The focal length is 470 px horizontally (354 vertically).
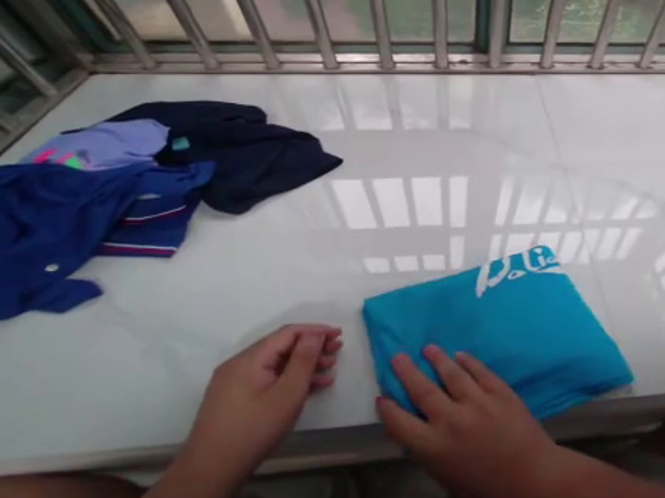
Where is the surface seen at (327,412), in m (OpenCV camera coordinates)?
(0.008, 0.189, 0.548)

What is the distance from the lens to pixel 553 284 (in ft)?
1.704

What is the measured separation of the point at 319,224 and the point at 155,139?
796 millimetres

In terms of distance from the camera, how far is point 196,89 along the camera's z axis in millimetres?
877

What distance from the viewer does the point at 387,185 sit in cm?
130.7

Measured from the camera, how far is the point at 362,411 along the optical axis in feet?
1.767

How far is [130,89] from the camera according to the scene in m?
0.915

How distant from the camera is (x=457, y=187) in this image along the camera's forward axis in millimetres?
1338

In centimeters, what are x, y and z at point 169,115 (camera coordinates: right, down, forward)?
(-23.6, -26.1, 78.5)

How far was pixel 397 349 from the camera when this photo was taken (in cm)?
53.9

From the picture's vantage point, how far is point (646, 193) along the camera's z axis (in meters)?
1.011

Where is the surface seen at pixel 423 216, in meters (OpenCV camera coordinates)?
(0.260, -0.109, 1.485)

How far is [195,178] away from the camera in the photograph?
682mm
